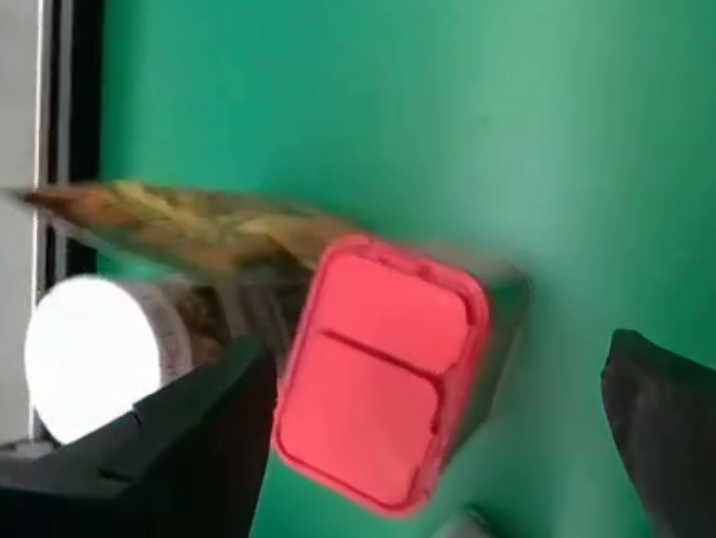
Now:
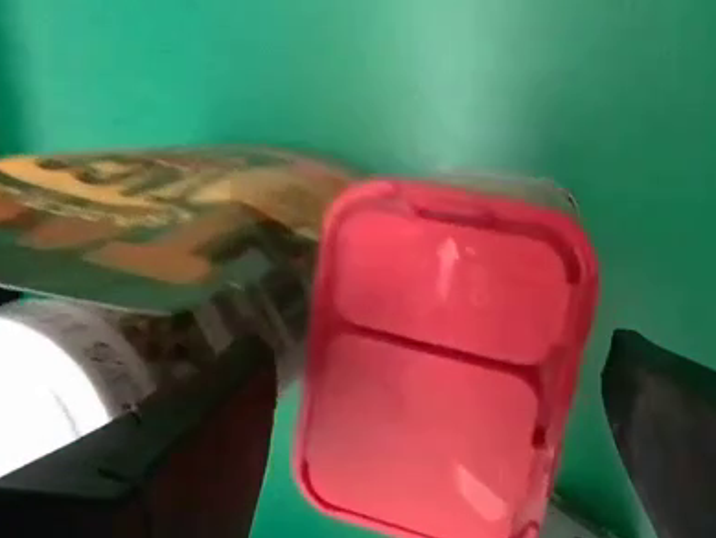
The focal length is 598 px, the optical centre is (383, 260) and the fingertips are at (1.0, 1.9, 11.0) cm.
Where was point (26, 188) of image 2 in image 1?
[135, 203]
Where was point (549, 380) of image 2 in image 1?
[447, 388]
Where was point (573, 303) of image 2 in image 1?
[469, 337]
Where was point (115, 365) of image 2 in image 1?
[168, 326]
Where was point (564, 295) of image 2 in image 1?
[463, 331]
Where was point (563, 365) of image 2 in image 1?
[458, 381]
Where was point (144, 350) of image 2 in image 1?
[188, 322]
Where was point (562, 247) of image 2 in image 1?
[466, 300]
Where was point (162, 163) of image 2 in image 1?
[220, 200]
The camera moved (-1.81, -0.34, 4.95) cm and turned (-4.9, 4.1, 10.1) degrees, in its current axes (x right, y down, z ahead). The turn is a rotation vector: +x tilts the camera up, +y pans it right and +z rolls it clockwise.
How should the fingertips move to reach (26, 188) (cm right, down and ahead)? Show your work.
Same point in image 1: (135, 203)
Lens distortion: small
With the camera's turn undone = (135, 203) rotated by (4.9, -4.1, -10.1) degrees = (70, 199)
Parallax in x = 70 − 26 = 44 px
Pixels from centre = 70 − 383 = -313 px
Depth = (focal length × move right − pixels from centre × move ahead) ÷ parallax = (598 × (-1.81) − (-313) × 4.95) ÷ 44 = (-1082.38 − (-1549.35)) ÷ 44 = 466.97 ÷ 44 = 10.6 cm
Right of the camera = (x − centre x) × depth ÷ focal length = (26 − 383) × 10.6 ÷ 598 = -6.3 cm
Down from the camera = (y − centre y) × depth ÷ focal length = (188 − 260) × 10.6 ÷ 598 = -1.3 cm
From the fingertips = (right, down, depth) − fingertips = (-6.3, -1.3, 10.6) − (1.0, 1.9, 11.0) = (-7.3, -3.2, -0.4) cm
Would the fingertips close on that exact spot? no
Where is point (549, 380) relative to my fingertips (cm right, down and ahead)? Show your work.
Same point in image 1: (447, 388)
Lens distortion: small
With the camera's turn undone = (447, 388) rotated by (4.9, -4.1, -10.1) degrees = (420, 326)
Parallax in x = 420 − 549 = -129 px
Pixels from centre = 420 − 383 = 37 px
Depth = (focal length × move right − pixels from centre × move ahead) ÷ parallax = (598 × (-1.81) − 37 × 4.95) ÷ (-129) = (-1082.38 − 183.15) ÷ (-129) = -1265.53 ÷ (-129) = 9.8 cm
Right of the camera = (x − centre x) × depth ÷ focal length = (549 − 383) × 9.8 ÷ 598 = 2.7 cm
Down from the camera = (y − centre y) × depth ÷ focal length = (380 − 260) × 9.8 ÷ 598 = 2.0 cm
From the fingertips = (right, down, depth) − fingertips = (2.7, 2.0, 9.8) − (1.0, 1.9, 11.0) = (1.7, 0.1, -1.2) cm
Would the fingertips close on that exact spot? yes
